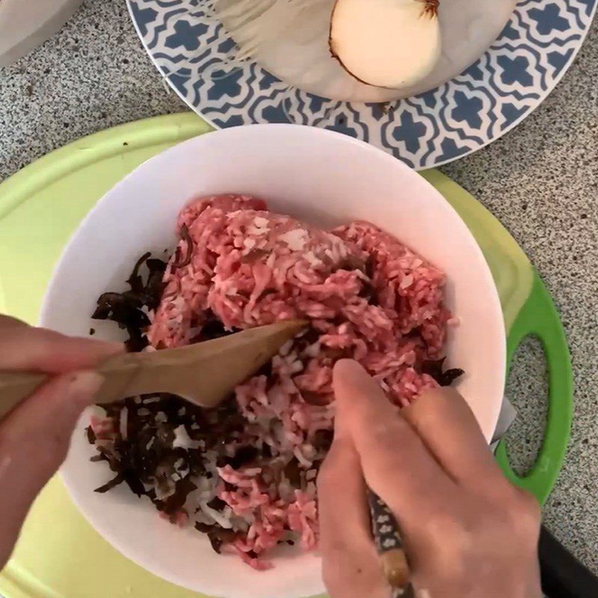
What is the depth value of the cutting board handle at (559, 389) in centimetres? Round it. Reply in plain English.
64 cm or so.

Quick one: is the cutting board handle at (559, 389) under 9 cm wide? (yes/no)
yes

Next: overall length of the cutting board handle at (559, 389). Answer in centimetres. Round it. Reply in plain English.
Approximately 14 cm.

